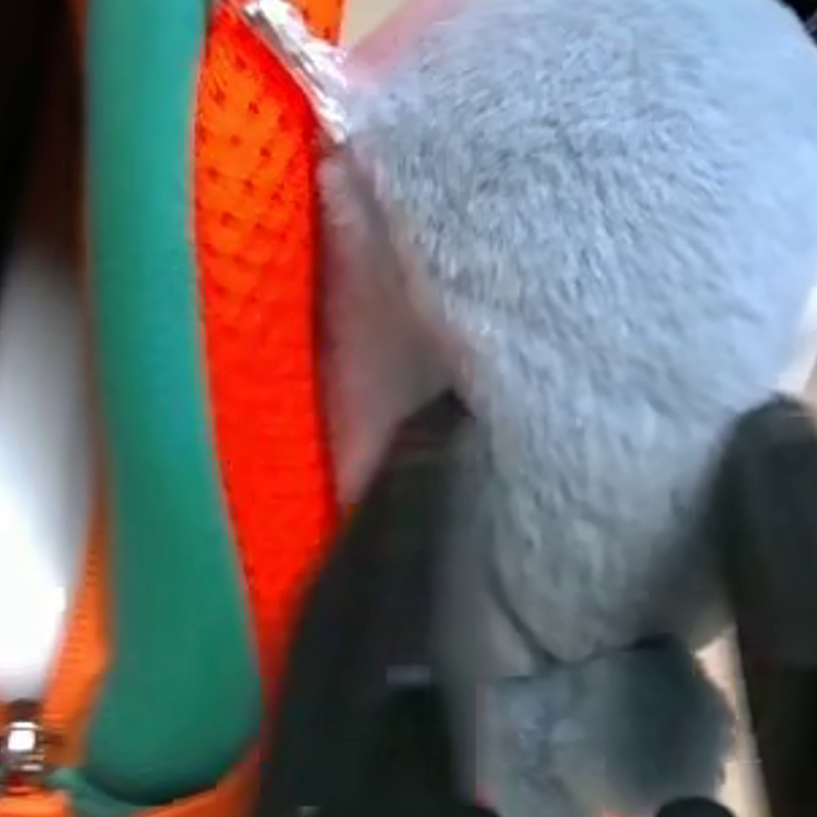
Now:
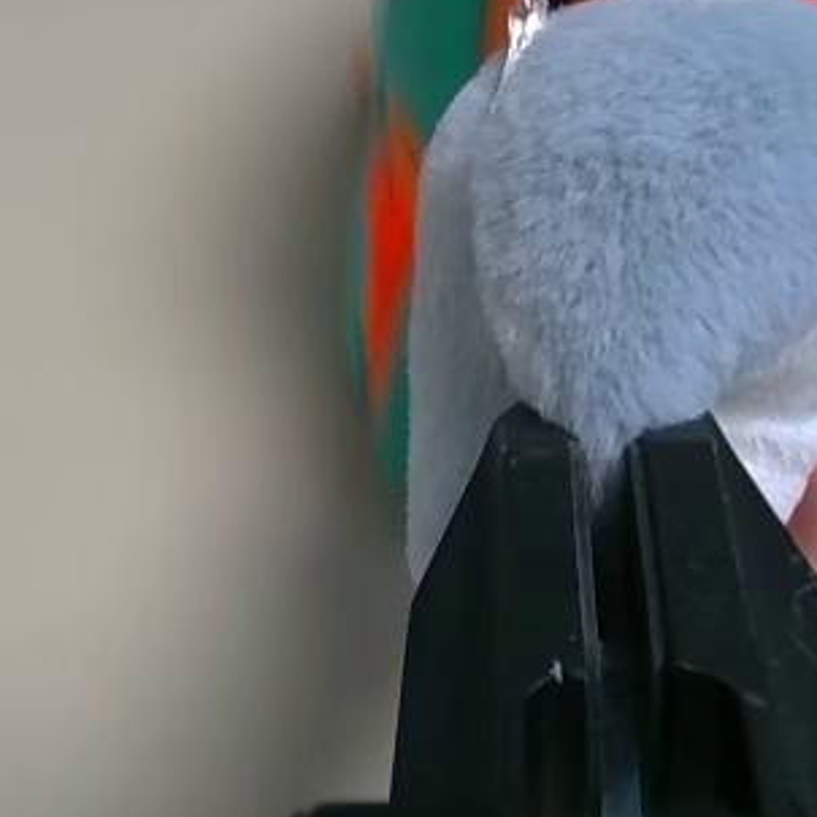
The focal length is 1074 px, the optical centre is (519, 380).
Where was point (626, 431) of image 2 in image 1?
moved
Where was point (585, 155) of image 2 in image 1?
moved
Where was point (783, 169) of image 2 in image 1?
moved
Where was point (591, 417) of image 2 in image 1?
moved
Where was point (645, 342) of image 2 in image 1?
moved
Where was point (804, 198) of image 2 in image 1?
moved
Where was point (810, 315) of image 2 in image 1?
moved
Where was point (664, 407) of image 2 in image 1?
moved
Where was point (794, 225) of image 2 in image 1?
moved
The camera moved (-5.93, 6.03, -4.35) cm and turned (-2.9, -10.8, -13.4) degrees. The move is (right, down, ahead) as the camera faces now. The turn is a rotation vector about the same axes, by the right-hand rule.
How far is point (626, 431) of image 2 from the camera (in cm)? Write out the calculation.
In image 1: it moved, so can't triangulate
Estimated depth ≈ 11.2 cm
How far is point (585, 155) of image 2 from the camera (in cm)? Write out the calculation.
In image 1: it moved, so can't triangulate
Estimated depth ≈ 12.1 cm
